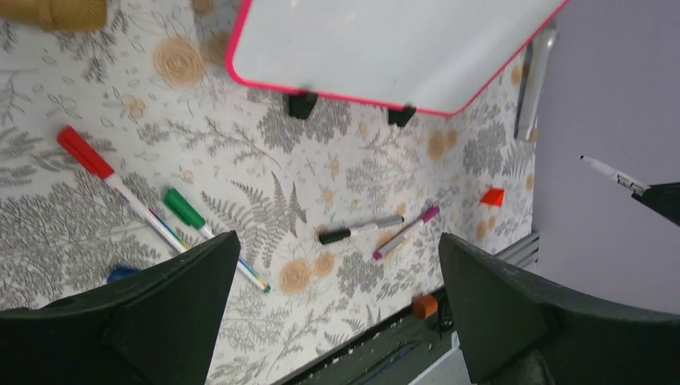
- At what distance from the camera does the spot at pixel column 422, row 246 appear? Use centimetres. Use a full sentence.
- From where the picture was taken, the spot at pixel column 422, row 246 is about 53.0 centimetres away.
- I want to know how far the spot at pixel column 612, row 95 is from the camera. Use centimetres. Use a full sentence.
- Along the camera's viewing axis, the spot at pixel column 612, row 95 is 66.6 centimetres out.
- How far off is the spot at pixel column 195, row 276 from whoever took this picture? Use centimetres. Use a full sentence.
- The camera sees the spot at pixel column 195, row 276 at a depth of 10.6 centimetres.
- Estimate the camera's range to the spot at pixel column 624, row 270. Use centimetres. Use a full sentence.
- The spot at pixel column 624, row 270 lies at roughly 71.5 centimetres from the camera.
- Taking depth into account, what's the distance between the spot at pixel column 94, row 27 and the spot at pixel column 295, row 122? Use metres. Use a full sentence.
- The vector from the spot at pixel column 94, row 27 to the spot at pixel column 295, row 122 has a length of 0.181 metres.
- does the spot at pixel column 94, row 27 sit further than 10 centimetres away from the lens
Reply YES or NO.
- YES.
